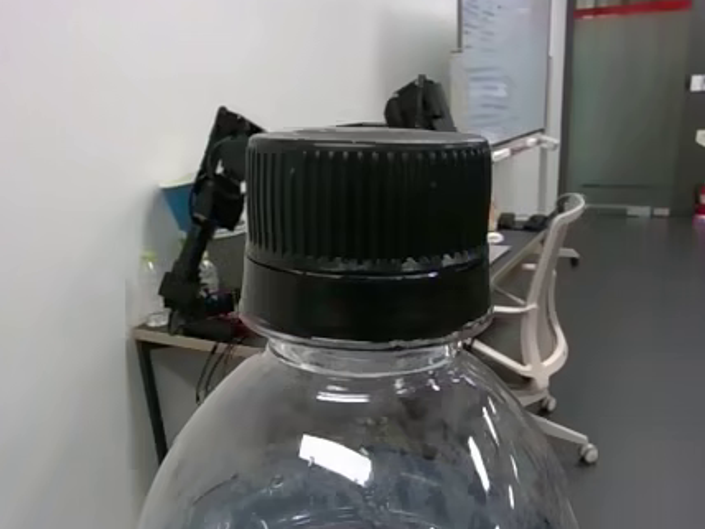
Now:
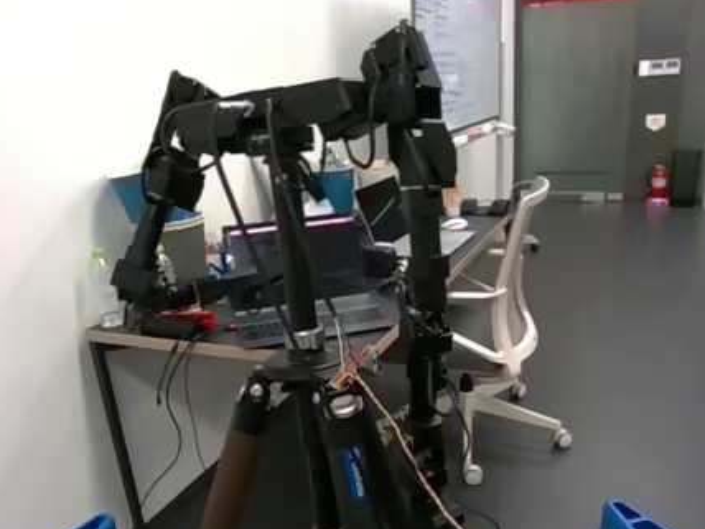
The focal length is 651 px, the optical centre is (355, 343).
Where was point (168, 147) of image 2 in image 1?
[213, 174]
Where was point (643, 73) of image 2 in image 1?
[695, 88]
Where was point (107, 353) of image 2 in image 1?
[152, 351]
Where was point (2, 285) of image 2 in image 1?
[59, 285]
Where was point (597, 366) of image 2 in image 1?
[629, 383]
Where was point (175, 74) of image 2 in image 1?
[222, 110]
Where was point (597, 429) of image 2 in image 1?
[624, 446]
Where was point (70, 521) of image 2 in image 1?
[110, 507]
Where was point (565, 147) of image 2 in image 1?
[612, 160]
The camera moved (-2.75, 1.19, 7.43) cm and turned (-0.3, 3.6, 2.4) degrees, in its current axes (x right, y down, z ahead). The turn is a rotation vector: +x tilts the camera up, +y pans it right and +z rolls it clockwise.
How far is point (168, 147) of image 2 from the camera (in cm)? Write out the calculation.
Same point in image 1: (213, 174)
Lens distortion: small
Corrected for the turn = (213, 174) rotated by (0.3, -3.6, -2.4) degrees = (162, 175)
Shift in y = 175 - 147 = 28 px
Pixels from centre = 175 - 343 = -168 px
Depth = (focal length · move down - pixels from centre · move ahead) / shift = (651 · 1.19 - (-168) · 7.43) / 28 = (774.69 - (-1248.24)) / 28 = 2022.93 / 28 = 72.2 cm
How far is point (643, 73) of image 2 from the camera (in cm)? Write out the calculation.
Same point in image 1: (695, 88)
Lens distortion: small
Corrected for the turn = (695, 88) rotated by (0.3, -3.6, -2.4) degrees = (635, 79)
Shift in x = 635 - 643 = -8 px, too small to triangulate
Estimated depth ≈ 565.4 cm
